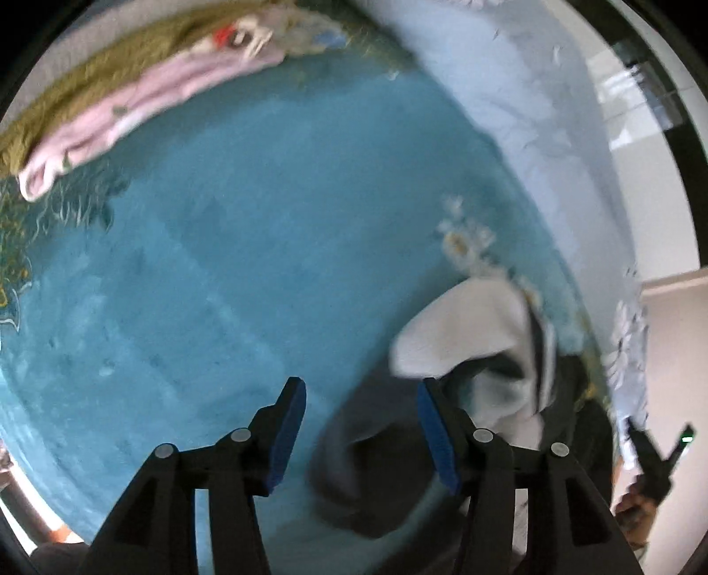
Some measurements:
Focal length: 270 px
Between the spot at (302, 466) and the spot at (406, 276), the more distant from the lens is the spot at (406, 276).
Between the spot at (448, 208) and the spot at (148, 274), the one that lies farther from the camera is the spot at (448, 208).
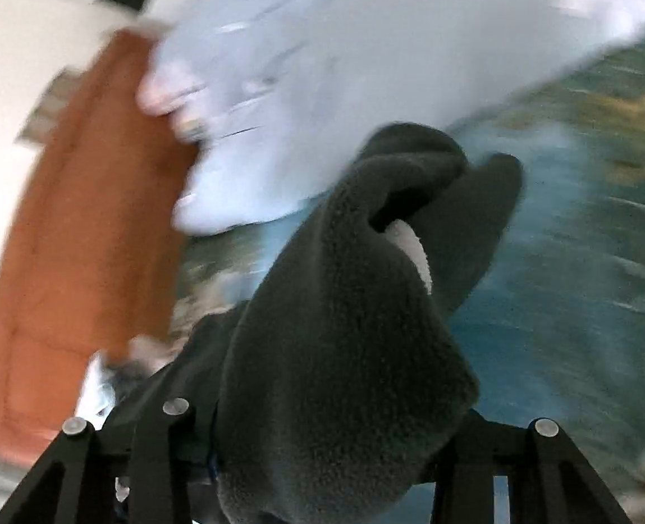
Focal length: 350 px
Between the spot at (472, 434) and the spot at (324, 162), the more distant from the lens is the spot at (324, 162).
Between the spot at (138, 30) and the spot at (361, 486), the one that lies farther from the camera is the spot at (138, 30).
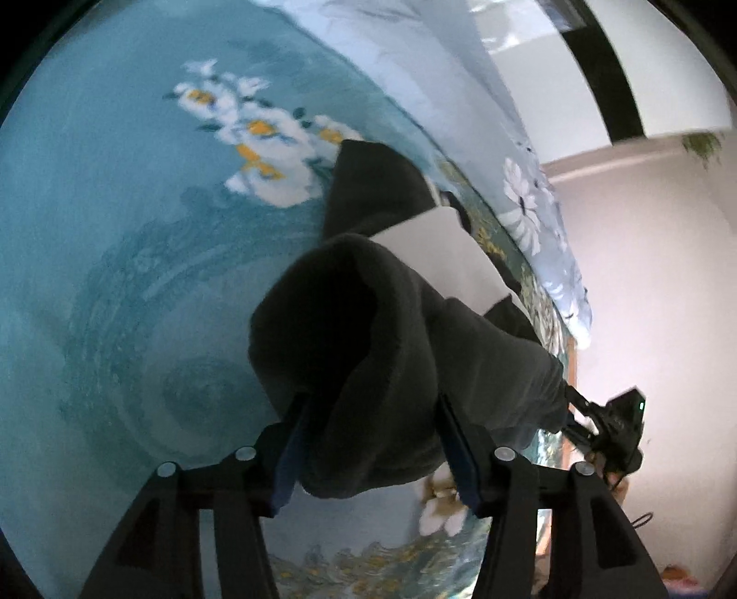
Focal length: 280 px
Between the spot at (431, 376) and the spot at (249, 420), the more distant from the lens is the spot at (249, 420).
Between the spot at (144, 418) and the spot at (207, 205), the one that lies farther from the camera is the spot at (207, 205).
